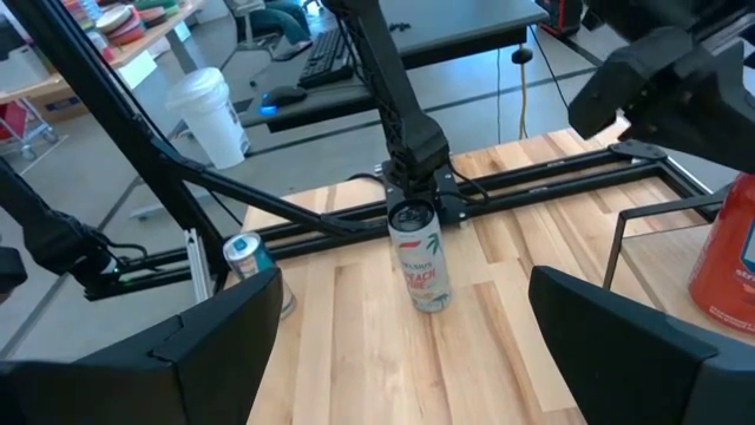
The canned beverage at (413,217) within 0.18 m of the fingers' ends? -> No.
